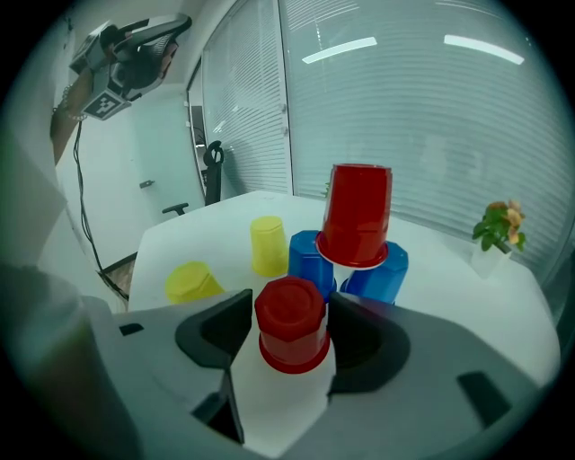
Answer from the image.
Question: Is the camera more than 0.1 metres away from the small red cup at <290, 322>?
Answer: No

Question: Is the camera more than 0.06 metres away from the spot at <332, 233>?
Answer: Yes

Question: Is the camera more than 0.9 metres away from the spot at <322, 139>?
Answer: No

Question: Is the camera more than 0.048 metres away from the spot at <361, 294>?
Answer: Yes

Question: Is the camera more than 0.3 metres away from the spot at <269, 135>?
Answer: Yes

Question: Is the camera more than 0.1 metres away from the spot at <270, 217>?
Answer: Yes

